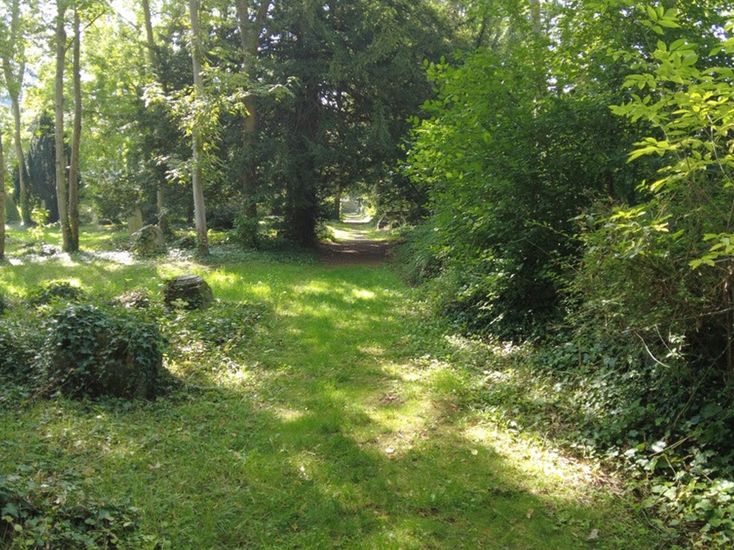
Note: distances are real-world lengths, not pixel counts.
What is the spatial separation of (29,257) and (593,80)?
17.3 meters

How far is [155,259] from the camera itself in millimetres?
16208

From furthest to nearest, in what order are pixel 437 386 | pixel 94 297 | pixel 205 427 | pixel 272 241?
pixel 272 241 > pixel 94 297 > pixel 437 386 > pixel 205 427

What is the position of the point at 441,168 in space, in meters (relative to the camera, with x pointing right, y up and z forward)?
(0.96, 1.39, 7.18)

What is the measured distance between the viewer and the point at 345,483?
4259mm

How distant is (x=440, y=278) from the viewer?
981 cm

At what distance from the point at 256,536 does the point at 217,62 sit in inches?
695

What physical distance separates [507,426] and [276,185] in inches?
517

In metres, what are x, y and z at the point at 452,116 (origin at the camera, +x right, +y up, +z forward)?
(1.04, 1.95, 6.76)

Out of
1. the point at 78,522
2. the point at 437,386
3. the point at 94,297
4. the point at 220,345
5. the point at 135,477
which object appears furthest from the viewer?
the point at 94,297

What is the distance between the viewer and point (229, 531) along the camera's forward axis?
3570 mm

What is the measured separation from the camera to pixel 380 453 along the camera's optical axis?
4754mm

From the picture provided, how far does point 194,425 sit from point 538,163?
4.65 m

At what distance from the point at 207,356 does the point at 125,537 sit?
3892 millimetres

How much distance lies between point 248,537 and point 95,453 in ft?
5.44

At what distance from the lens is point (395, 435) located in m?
5.08

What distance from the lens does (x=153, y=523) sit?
11.4ft

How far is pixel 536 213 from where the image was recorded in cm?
647

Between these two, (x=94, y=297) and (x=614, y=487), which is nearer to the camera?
(x=614, y=487)

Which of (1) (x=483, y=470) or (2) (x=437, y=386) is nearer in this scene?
(1) (x=483, y=470)

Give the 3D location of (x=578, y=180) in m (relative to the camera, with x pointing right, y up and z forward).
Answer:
(2.34, 1.05, 6.16)

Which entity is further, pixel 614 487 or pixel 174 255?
pixel 174 255

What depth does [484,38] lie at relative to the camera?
1879cm
